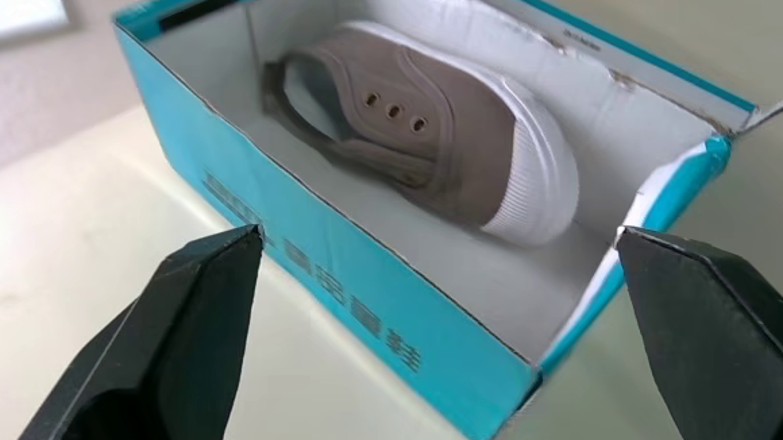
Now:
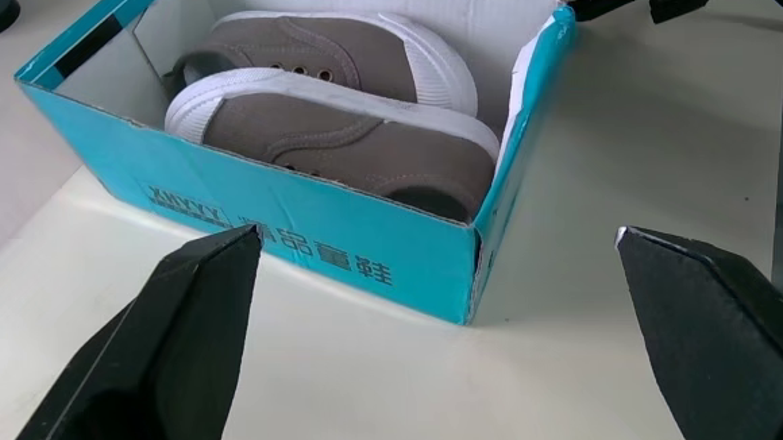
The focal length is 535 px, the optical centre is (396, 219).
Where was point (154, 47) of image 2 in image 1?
[264, 31]
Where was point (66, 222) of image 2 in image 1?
[113, 164]
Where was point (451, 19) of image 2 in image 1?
[580, 106]
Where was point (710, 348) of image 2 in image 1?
on the gripper
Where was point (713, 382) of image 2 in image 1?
on the gripper
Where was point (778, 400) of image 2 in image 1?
on the gripper
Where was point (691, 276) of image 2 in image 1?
on the gripper
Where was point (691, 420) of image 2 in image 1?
on the gripper
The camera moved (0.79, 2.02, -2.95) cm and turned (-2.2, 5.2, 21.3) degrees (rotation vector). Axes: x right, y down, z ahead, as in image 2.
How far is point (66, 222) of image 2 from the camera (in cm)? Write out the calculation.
Same point in image 1: (113, 164)
Lens distortion: small
With the camera's turn undone = (113, 164) rotated by (2.2, -5.2, -21.3) degrees = (44, 262)
Disparity in y = 262 − 222 = 40 px
Pixels from centre = 262 − 219 = 43 px
Depth = (focal length × move down − pixels from centre × move ahead) / disparity = (535 × 2.02 − 43 × (-2.95)) / 40 = (1080.7 − (-126.85)) / 40 = 1207.55 / 40 = 30.2 cm
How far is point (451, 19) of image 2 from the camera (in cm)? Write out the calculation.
Same point in image 1: (580, 106)
Lens distortion: small
With the camera's turn undone = (580, 106) rotated by (2.2, -5.2, -21.3) degrees = (474, 38)
Disparity in x = 474 − 451 = 23 px
Pixels from centre = 474 − 396 = 78 px
Depth = (focal length × move right − pixels from centre × move ahead) / disparity = (535 × 0.79 − 78 × (-2.95)) / 23 = (422.65 − (-230.1)) / 23 = 652.75 / 23 = 28.4 cm
